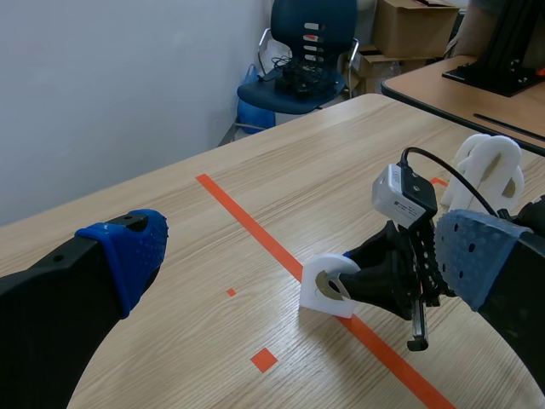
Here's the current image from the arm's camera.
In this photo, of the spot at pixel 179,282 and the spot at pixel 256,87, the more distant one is the spot at pixel 256,87.
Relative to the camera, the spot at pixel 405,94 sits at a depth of 85 centimetres.
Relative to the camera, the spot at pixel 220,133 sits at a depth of 191 centimetres.
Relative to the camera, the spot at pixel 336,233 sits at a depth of 47 centimetres.
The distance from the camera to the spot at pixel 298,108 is 154 centimetres.
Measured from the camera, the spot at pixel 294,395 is 31 centimetres away.
